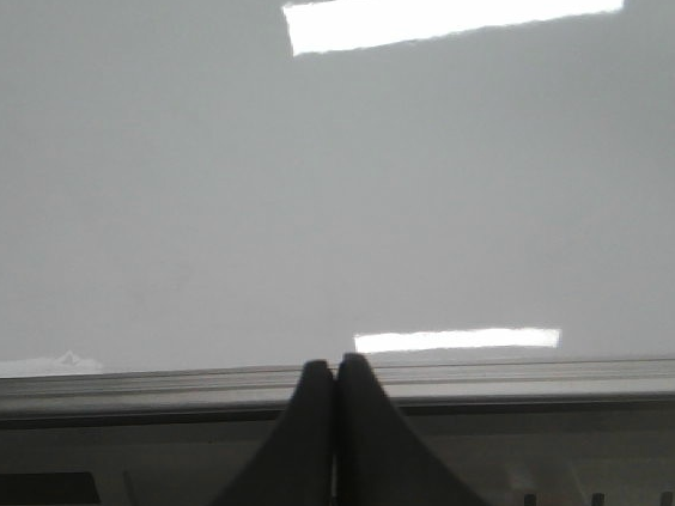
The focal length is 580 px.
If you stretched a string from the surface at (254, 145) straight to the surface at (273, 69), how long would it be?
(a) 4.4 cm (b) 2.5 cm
a
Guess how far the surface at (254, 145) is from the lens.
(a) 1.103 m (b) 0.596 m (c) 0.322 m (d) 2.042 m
c
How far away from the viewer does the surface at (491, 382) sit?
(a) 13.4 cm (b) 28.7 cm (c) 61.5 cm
b
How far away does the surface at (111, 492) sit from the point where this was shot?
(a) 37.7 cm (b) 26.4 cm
a
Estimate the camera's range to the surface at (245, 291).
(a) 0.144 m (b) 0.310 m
b
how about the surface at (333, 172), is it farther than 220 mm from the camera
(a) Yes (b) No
a
